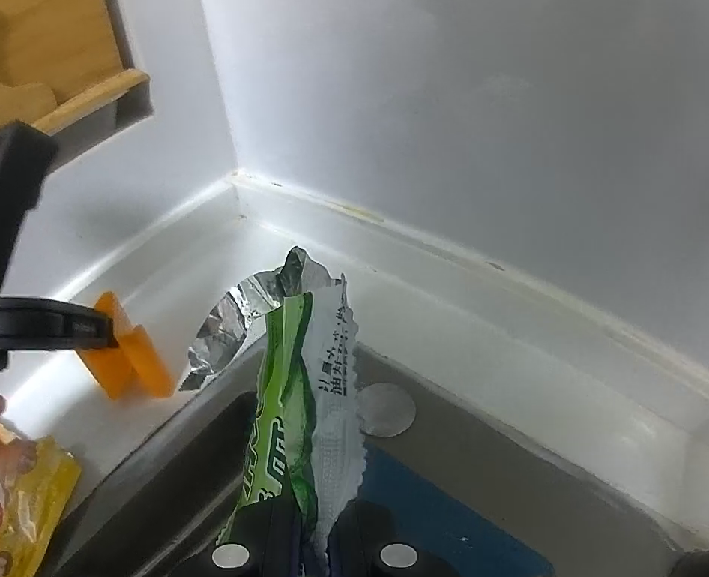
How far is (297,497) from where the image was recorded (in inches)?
3.79

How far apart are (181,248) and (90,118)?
0.462 ft

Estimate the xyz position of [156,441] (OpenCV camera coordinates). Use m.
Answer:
(-0.118, 0.090, 0.247)

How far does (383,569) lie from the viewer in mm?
69

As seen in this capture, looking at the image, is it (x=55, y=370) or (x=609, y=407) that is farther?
(x=55, y=370)

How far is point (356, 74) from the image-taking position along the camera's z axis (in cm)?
27.1

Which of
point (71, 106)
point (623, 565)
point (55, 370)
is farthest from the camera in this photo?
point (55, 370)

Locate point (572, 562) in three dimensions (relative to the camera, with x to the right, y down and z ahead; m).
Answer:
(0.115, 0.133, 0.185)

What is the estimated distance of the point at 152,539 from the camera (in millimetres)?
220

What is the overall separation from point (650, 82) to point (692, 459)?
0.216m

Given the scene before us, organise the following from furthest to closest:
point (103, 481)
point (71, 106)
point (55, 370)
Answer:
1. point (55, 370)
2. point (71, 106)
3. point (103, 481)

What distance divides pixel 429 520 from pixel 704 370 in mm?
191

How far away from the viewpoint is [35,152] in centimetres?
15.6

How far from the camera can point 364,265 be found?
1.152ft

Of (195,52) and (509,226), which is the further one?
(195,52)

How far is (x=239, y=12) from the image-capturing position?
289 millimetres

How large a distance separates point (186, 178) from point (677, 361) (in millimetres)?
389

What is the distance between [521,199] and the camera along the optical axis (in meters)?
0.253

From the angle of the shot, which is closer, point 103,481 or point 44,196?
point 103,481

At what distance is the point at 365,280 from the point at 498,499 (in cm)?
18.4

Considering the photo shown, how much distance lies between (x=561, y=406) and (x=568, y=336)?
0.145 ft

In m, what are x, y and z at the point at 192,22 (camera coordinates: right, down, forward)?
(-0.120, -0.215, 0.306)

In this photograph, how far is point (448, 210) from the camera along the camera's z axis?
293 millimetres
